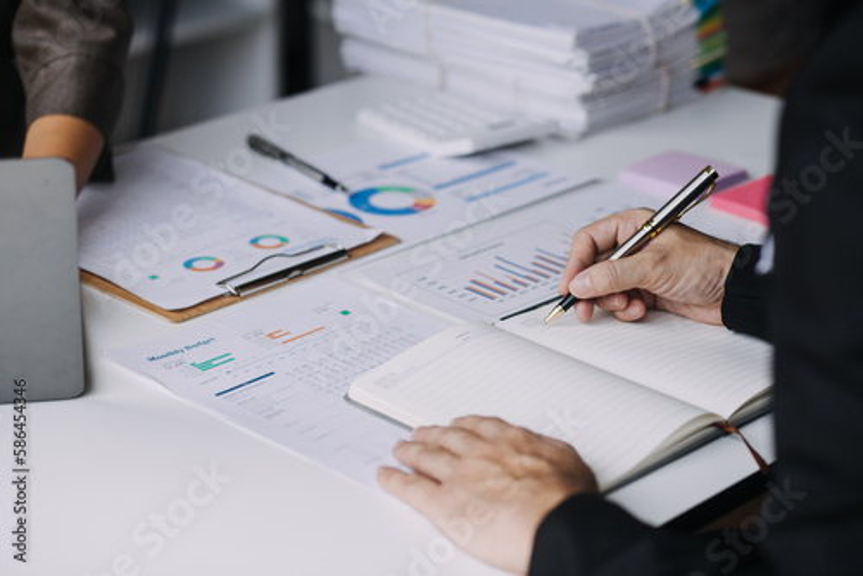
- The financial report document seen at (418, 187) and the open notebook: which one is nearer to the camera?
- The open notebook, I think.
